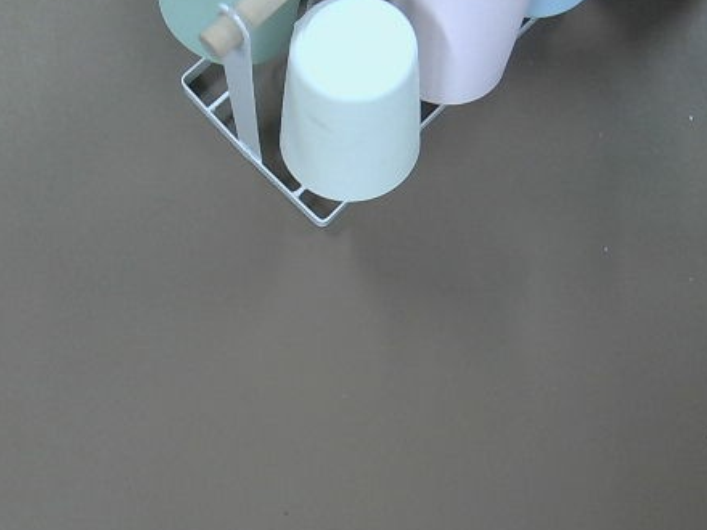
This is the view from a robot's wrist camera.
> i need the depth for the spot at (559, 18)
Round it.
The spot at (559, 18) sits about 52 centimeters away.
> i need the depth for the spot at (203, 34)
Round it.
The spot at (203, 34) sits about 32 centimeters away.
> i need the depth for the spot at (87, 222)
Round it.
The spot at (87, 222) sits about 47 centimeters away.
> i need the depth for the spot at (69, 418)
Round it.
The spot at (69, 418) sits about 45 centimeters away.
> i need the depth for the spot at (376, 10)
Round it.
The spot at (376, 10) sits about 34 centimeters away.
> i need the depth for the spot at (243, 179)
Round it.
The spot at (243, 179) sits about 48 centimeters away.
